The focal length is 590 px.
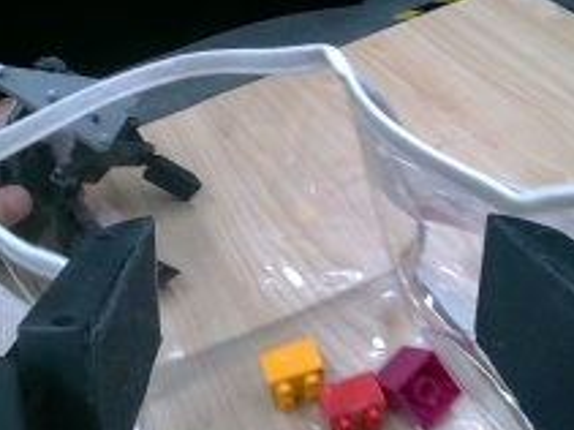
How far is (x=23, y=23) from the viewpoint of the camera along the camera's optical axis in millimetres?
1251

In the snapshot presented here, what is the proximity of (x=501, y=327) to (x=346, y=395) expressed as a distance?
0.224 meters

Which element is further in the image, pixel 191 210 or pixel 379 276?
pixel 191 210

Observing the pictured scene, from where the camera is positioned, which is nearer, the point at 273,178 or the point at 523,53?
the point at 273,178

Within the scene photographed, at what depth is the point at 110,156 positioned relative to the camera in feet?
1.318

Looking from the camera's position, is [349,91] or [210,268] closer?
[349,91]

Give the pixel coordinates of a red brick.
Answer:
(352, 409)

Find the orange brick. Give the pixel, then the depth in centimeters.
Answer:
(292, 371), 31.6 centimeters

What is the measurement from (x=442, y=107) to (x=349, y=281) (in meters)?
0.192

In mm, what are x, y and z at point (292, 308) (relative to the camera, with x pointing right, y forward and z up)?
(3, 379, -60)

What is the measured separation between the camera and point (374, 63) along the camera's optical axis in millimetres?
541

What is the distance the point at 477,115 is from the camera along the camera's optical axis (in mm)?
487

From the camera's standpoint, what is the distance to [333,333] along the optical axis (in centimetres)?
36.6

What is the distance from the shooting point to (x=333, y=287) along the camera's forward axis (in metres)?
0.389

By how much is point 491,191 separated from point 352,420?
0.174 metres

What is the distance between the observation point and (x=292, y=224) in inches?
16.77

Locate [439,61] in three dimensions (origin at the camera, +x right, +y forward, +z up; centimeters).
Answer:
(13.7, 53.7, 13.9)

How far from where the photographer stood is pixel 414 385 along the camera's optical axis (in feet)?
1.031

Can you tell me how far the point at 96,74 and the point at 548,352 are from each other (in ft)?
4.796
